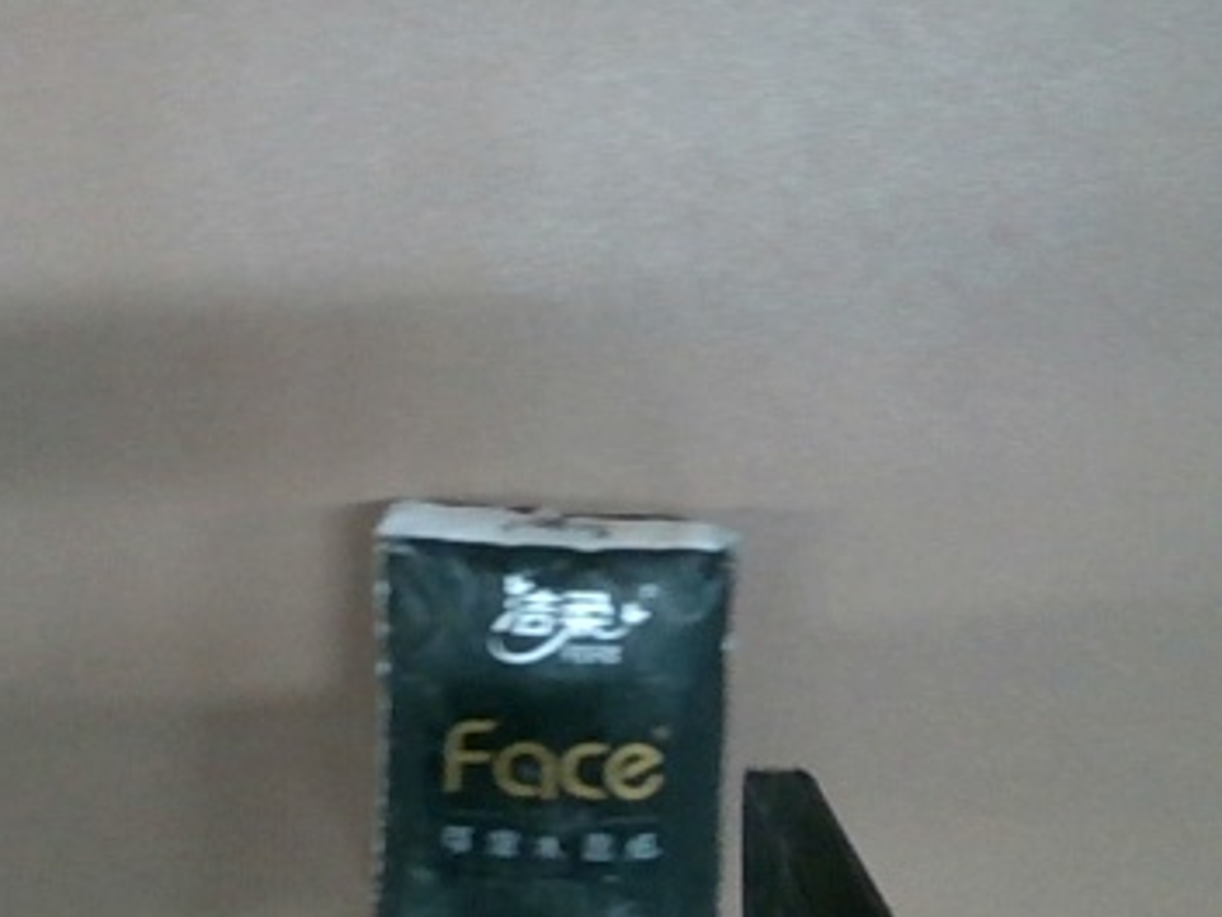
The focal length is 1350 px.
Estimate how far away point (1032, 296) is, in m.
0.216
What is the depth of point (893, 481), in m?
0.218
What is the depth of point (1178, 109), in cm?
21.4
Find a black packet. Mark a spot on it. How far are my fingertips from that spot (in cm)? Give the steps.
Where the fingertips would meet: pixel (350, 800), depth ≈ 16.4 cm
Black packet: pixel (550, 644), depth ≈ 19.5 cm
Ahead = object depth - fingertip depth = 19.5 - 16.4 = 3.1 cm
Right of the fingertips ≈ 2.7 cm
Down from the fingertips ≈ -1.1 cm
Straight-line distance = sqrt(ahead^2 + right^2 + down^2) = sqrt(3.1^2 + 2.7^2 + (-1.1)^2) = 4.3 cm
